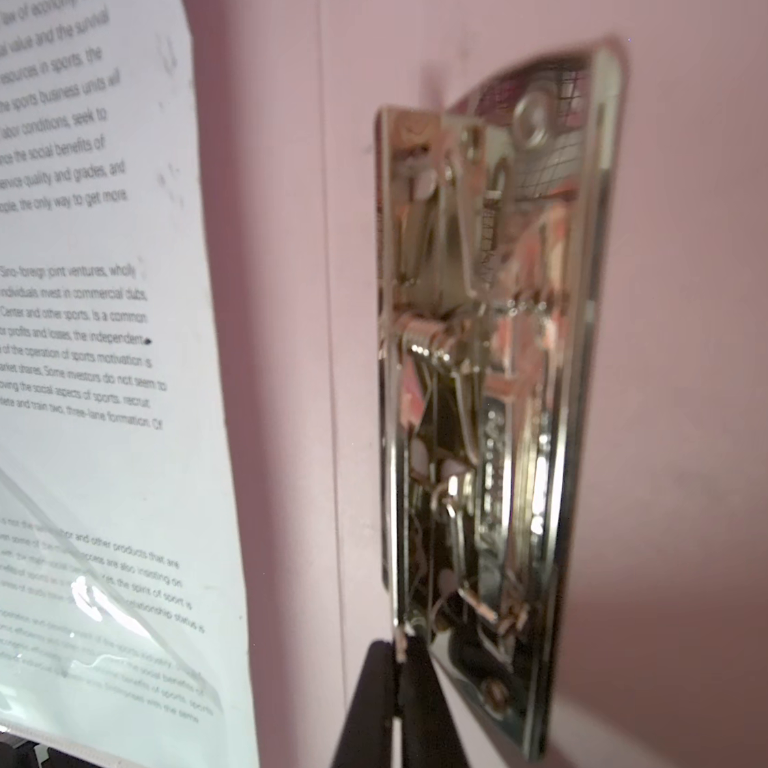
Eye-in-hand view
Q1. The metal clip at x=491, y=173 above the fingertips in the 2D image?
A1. yep

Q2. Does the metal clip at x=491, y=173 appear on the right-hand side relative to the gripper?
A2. yep

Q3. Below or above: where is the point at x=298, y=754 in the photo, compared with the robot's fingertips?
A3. below

